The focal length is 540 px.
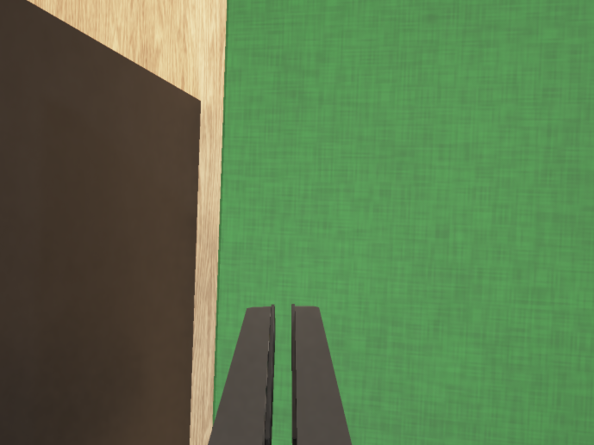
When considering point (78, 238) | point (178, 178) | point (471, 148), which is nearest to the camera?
point (471, 148)

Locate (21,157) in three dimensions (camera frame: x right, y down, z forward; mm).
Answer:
(-317, -75, 619)

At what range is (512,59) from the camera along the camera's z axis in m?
0.268

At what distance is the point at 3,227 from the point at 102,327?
0.259m

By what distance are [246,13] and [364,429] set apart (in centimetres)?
23.3

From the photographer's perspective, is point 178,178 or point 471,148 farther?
point 178,178

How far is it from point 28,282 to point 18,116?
0.194 m

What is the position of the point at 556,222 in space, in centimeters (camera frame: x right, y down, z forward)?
(12.7, 0.0, 26.5)

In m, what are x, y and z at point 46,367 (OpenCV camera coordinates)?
(-0.316, 0.184, 0.678)

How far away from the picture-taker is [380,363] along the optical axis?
28.2cm

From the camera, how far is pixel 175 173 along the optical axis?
1038 millimetres

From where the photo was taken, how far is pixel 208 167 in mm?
1151

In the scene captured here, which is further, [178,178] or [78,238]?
[178,178]

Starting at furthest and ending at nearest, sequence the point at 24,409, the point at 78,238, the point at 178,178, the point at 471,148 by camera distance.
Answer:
the point at 178,178 > the point at 78,238 > the point at 24,409 > the point at 471,148

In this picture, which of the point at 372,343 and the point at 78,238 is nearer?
the point at 372,343

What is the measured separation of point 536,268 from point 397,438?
0.112 m

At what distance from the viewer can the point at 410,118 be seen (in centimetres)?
27.8

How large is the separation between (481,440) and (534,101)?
0.565 ft

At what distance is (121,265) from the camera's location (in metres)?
0.852

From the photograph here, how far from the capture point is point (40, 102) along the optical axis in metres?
0.648

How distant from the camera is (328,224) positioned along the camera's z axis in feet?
0.940

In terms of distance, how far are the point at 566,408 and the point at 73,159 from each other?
648 mm

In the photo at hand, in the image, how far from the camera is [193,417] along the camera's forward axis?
1163 millimetres
